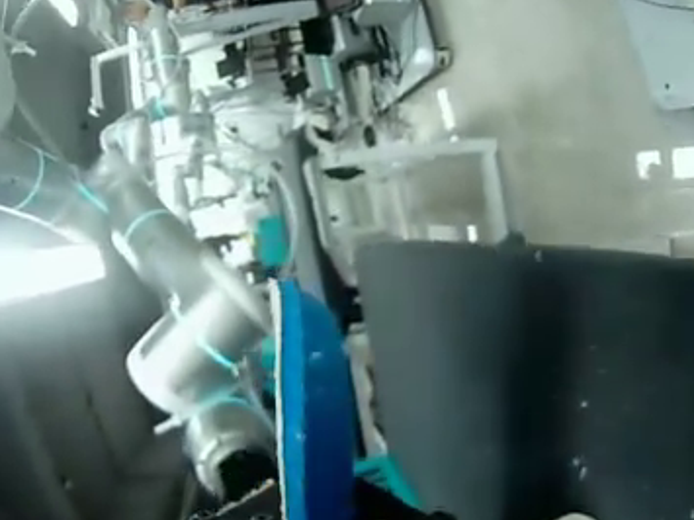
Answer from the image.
range to the point at (499, 409) - 0.9 ft.
nearest to cam (the point at (425, 479)|the point at (270, 120)) - The point at (425, 479).
the point at (390, 71) distance from lens - 6.5 ft.
nearer to lens (the point at (382, 86) / the point at (517, 114)) - The point at (517, 114).
